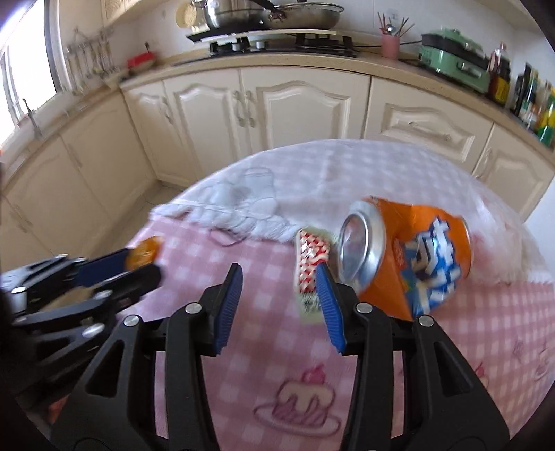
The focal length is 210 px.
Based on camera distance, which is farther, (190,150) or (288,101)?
(190,150)

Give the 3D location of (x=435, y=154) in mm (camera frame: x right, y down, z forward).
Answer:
(239, -90, 254)

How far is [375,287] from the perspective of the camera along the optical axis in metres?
0.106

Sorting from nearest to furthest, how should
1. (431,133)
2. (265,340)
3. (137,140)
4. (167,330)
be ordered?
1. (167,330)
2. (265,340)
3. (431,133)
4. (137,140)

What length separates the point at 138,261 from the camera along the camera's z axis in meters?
0.128

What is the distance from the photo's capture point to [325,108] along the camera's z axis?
0.563 m

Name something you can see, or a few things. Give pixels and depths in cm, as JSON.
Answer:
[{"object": "wrapper", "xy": [310, 267], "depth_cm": 14.4}]

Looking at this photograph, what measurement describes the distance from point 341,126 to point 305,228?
524mm

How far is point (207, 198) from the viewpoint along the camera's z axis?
20.8 cm

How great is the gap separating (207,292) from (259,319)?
2.27 inches

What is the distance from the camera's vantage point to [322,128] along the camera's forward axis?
0.619m

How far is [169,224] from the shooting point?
0.191 metres

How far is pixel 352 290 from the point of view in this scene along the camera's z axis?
0.290 ft

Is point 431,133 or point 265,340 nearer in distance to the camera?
point 265,340

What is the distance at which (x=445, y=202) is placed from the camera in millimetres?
188

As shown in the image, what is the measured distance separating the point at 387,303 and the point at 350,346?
6.1 cm

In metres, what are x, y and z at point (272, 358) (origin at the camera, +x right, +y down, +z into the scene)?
(-0.004, 0.091, 0.112)

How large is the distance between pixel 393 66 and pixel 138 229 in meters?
1.427
